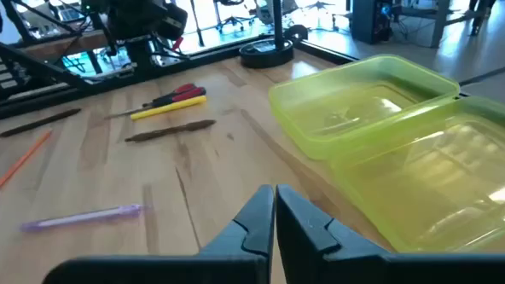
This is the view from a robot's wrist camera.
1. Aligning with the purple pen at column 124, row 211. Lateral correction? Vertical correction? (in centimeters) Answer in JSON. Positive means right and up.
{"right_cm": -14.6, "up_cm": -10.6}
2. What's the approach-axis offset to the purple pen at column 124, row 211 from the fingertips? (in centimeters) Answer in JSON.
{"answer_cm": 15.5}
